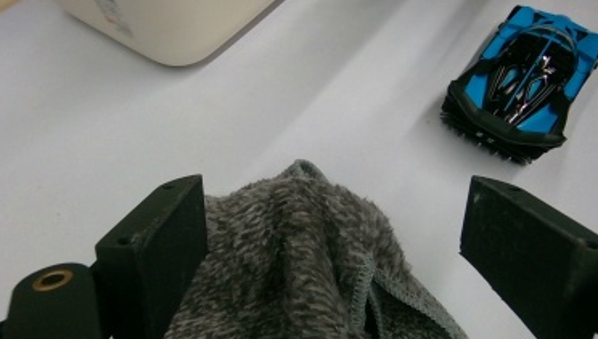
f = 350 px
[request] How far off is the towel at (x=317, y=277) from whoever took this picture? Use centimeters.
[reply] The towel at (x=317, y=277) is at a depth of 11.1 centimeters.
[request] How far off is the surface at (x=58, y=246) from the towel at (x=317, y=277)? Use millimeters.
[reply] The straight-line distance between the towel at (x=317, y=277) and the surface at (x=58, y=246) is 169 millimeters.
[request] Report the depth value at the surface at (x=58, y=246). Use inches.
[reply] The distance from the camera to the surface at (x=58, y=246) is 7.9 inches.
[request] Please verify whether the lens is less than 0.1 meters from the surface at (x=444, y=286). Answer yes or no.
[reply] no
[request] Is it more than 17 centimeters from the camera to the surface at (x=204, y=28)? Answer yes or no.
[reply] yes
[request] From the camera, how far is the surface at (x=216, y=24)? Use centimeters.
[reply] The range from the camera to the surface at (x=216, y=24) is 24.9 centimeters.
